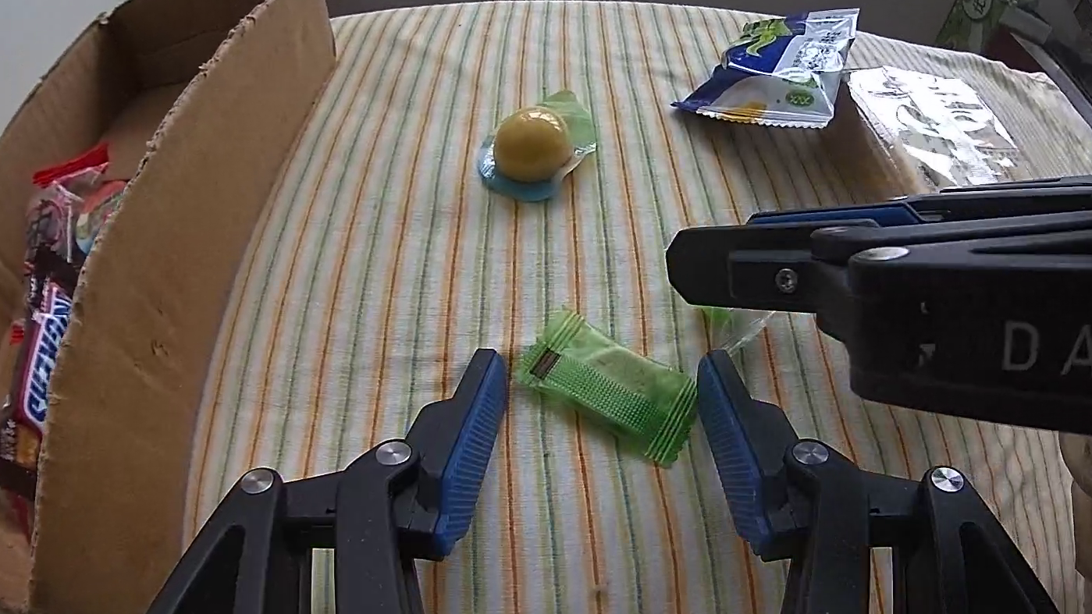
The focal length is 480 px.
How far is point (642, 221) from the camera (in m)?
0.16
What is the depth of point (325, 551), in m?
0.08
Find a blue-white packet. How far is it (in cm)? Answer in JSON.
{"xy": [777, 76], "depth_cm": 16.7}
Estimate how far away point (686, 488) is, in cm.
10.6
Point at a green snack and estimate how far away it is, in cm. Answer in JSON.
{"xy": [630, 393], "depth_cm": 12.0}
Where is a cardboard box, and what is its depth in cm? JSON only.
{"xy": [200, 79], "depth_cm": 9.0}
